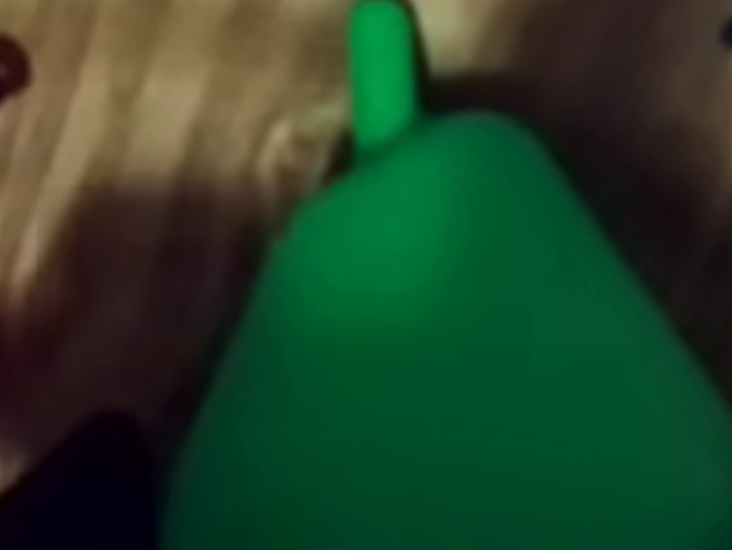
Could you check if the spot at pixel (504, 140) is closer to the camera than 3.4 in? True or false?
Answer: False
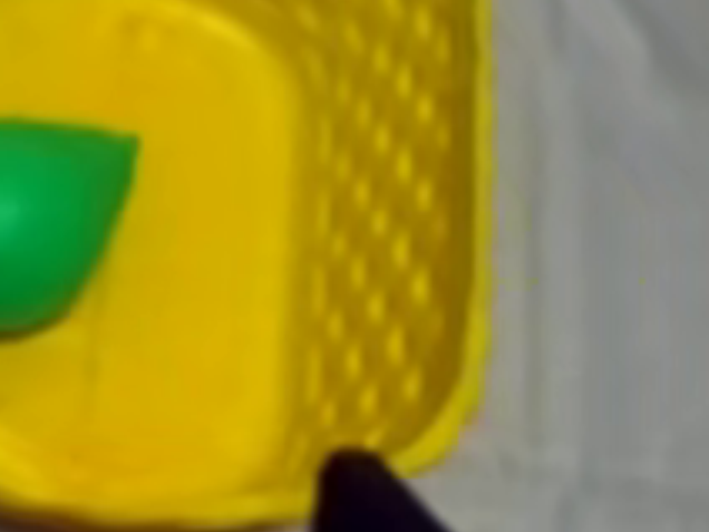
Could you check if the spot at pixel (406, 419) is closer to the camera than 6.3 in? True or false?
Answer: False
